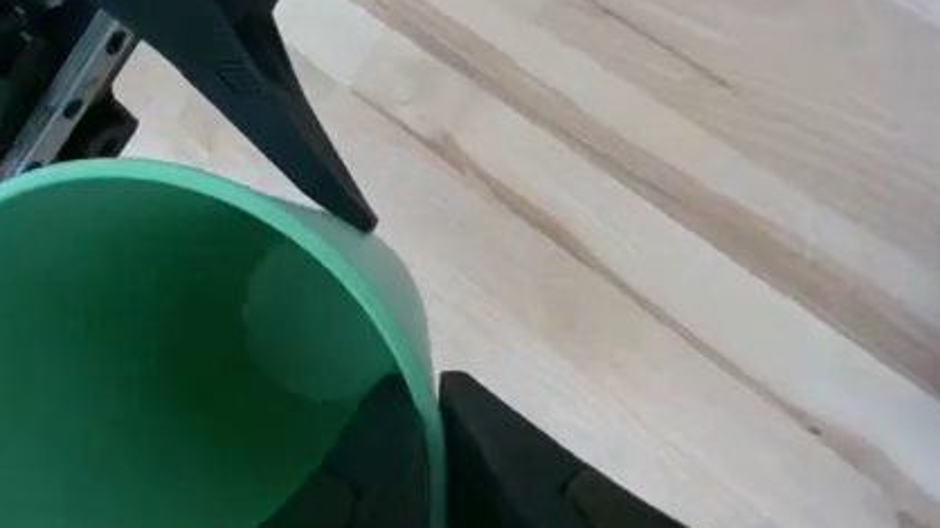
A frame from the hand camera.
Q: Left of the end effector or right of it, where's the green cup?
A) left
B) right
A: A) left
